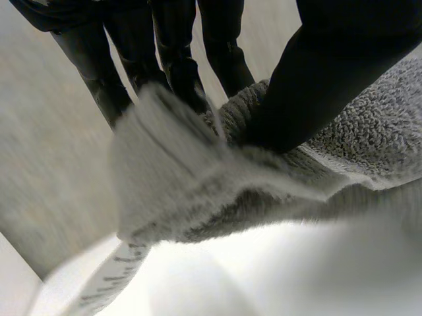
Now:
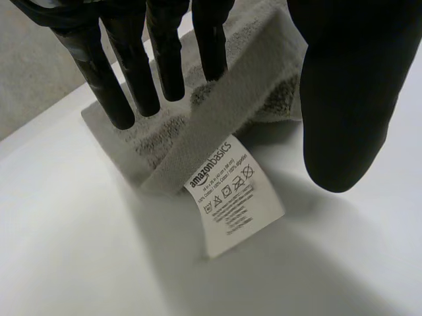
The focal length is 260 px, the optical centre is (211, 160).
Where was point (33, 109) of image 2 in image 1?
[101, 225]
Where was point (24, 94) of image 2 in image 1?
[97, 212]
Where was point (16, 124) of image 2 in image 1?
[84, 238]
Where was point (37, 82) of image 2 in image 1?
[110, 202]
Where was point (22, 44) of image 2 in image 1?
[106, 171]
